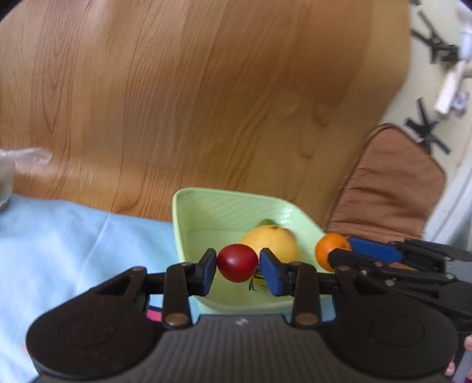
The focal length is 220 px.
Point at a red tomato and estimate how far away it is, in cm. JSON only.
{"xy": [237, 262], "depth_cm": 13.9}
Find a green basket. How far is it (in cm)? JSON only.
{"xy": [227, 203], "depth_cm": 27.3}
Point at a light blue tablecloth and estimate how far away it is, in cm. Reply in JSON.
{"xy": [73, 245], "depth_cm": 17.6}
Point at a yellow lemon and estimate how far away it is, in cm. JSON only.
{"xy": [275, 239], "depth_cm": 20.2}
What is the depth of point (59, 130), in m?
0.22
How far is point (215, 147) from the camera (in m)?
0.28
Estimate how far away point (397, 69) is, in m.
0.21
